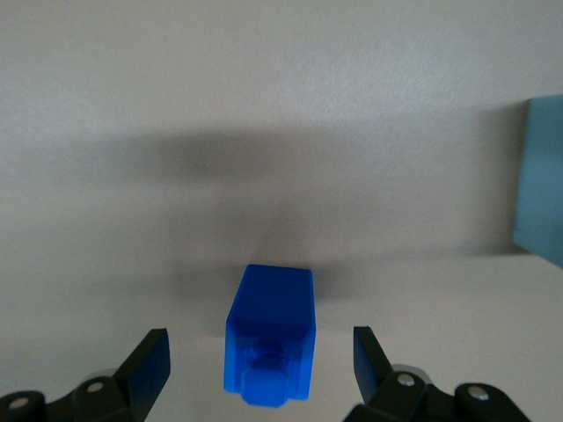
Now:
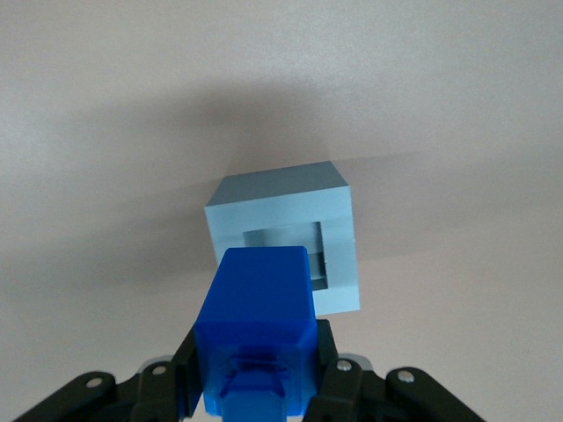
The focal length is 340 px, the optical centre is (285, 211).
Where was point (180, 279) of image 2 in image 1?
[421, 246]
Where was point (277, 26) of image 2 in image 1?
out of view
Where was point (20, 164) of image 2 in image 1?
[249, 50]
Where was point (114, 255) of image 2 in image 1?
[339, 200]
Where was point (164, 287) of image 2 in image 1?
[395, 255]
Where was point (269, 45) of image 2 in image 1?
out of view
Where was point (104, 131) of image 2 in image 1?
[381, 14]
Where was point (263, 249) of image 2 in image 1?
moved
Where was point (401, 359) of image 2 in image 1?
out of view
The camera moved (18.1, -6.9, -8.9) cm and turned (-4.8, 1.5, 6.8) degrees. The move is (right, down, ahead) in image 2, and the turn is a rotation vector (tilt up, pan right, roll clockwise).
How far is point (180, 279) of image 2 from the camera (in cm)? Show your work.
In image 1: (421, 246)
Lens distortion: small
Without the rotation = (421, 246) rotated by (4.8, -1.5, -6.8) degrees = (412, 202)
Shift in x = 412 - 180 = 232 px
Pixels from centre = 412 - 285 = 127 px
Depth = (focal length * move right - pixels from centre * move ahead) / shift = (340 * 18.1 - 127 * (-8.9)) / 232 = (6154 - (-1130.3)) / 232 = 7284.3 / 232 = 31.4 cm
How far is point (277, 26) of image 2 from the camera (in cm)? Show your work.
In image 1: out of view, so can't triangulate
Depth ~ 25.0 cm
